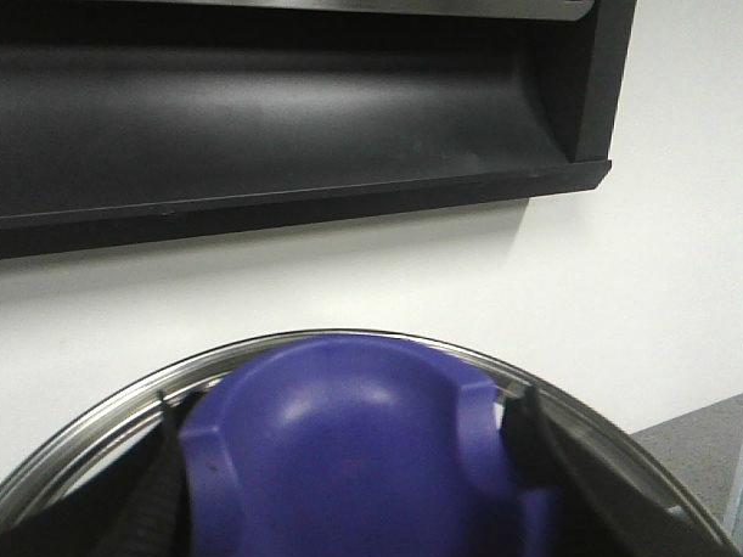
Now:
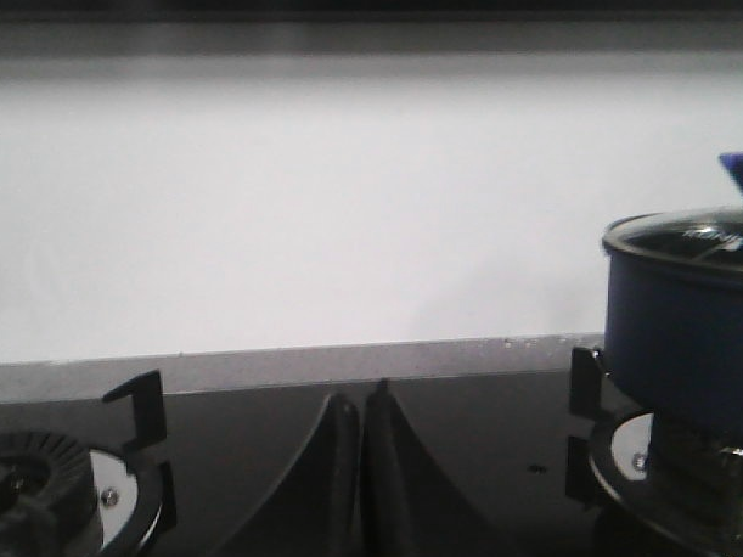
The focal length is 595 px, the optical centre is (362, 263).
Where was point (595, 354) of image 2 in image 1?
out of view
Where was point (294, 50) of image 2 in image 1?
out of view
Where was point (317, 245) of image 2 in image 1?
out of view
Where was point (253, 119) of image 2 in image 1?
out of view
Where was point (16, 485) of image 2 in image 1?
out of view
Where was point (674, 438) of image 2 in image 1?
out of view
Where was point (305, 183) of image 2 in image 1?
out of view
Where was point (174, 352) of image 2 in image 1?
out of view
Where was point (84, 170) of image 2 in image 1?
out of view
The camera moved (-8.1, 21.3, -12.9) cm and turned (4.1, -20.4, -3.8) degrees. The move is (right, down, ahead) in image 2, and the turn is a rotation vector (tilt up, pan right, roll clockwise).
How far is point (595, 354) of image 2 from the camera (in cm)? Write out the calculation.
Match in image 1: out of view, so can't triangulate
Estimated depth ≈ 39.5 cm
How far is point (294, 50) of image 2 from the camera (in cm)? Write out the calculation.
Match in image 1: out of view, so can't triangulate
Estimated depth ≈ 52.4 cm
